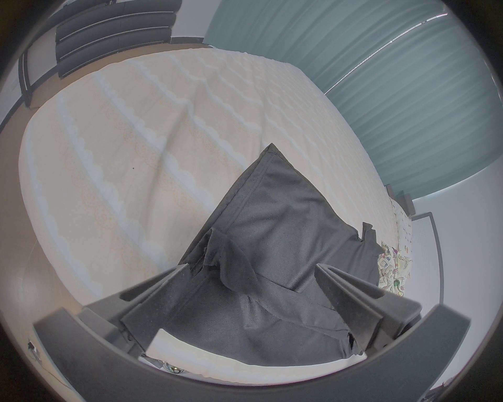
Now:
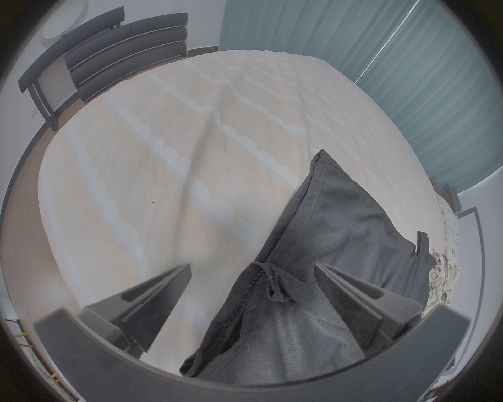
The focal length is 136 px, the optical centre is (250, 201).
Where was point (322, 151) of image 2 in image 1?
[272, 144]
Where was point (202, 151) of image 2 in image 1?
[175, 133]
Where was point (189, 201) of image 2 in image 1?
[162, 169]
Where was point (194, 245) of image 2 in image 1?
[163, 202]
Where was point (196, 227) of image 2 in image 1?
[166, 189]
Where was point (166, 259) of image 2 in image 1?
[141, 210]
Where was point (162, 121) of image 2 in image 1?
[145, 106]
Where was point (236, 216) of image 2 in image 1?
[198, 183]
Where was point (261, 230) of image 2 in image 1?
[215, 195]
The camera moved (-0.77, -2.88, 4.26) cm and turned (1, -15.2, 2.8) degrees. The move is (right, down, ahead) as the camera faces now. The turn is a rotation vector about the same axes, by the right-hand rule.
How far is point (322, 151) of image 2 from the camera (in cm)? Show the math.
Same point in image 1: (272, 144)
Lens distortion: too large to triangulate
Estimated depth ≈ 16.9 cm
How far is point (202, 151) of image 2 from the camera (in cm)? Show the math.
Same point in image 1: (175, 133)
Lens distortion: too large to triangulate
Estimated depth ≈ 12.9 cm
